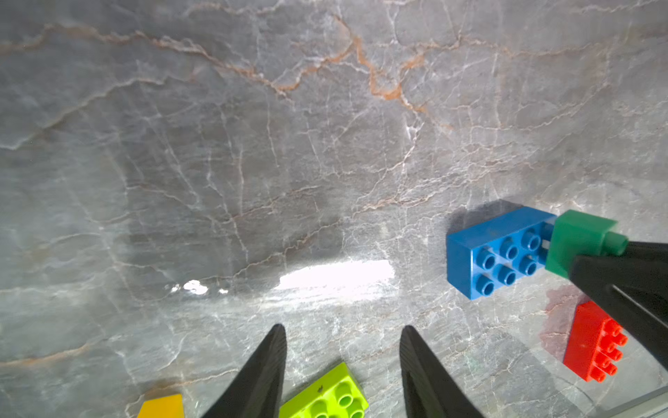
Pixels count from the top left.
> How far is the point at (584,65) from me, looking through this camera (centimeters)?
About 13.9 centimeters.
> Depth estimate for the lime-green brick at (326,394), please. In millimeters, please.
About 129 millimeters.
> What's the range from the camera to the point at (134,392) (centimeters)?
About 10.6 centimeters.
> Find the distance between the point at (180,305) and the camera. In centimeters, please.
About 10.3 centimeters.
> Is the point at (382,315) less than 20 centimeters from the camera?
Yep.
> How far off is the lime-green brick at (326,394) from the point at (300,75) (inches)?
About 6.0 inches.
